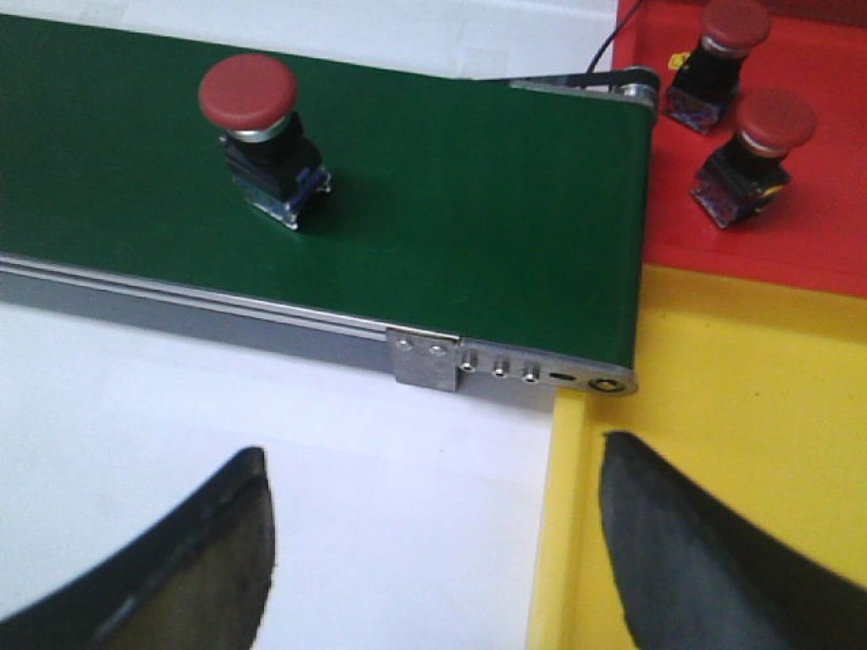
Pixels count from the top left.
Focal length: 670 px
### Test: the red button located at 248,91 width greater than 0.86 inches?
Yep

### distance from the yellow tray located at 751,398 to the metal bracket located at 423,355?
Approximately 7 inches

